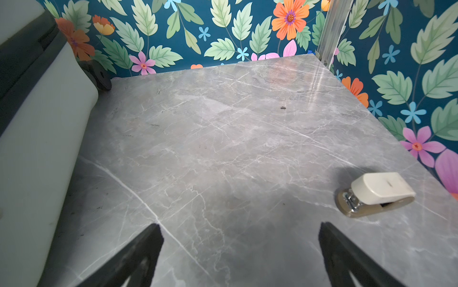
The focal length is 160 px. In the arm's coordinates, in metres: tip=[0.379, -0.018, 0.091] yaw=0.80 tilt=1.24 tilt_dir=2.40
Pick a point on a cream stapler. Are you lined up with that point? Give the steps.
Cream stapler: pixel (379, 191)
Where the gripper would land if lowered straight down: (243, 258)
Gap right in the picture ≈ 0.121 m
Gap up in the picture ≈ 0.035 m
Picture right, in the arm's axes = (cos(yaw), sin(yaw)) = (cos(0.80), sin(0.80)) = (0.697, 0.717)
Picture up, in the arm's axes = (-sin(yaw), cos(yaw)) = (-0.717, 0.697)
Move = gap right × picture right + gap up × picture up = 0.121 × (0.697, 0.717) + 0.035 × (-0.717, 0.697) = (0.059, 0.111) m
Goal = tip + move = (0.379, -0.018) + (0.059, 0.111) = (0.438, 0.093) m
Length of the move = √(0.059² + 0.111²) = 0.126 m
Lined up (within 0.02 m)? 0.126 ≥ 0.02, so no
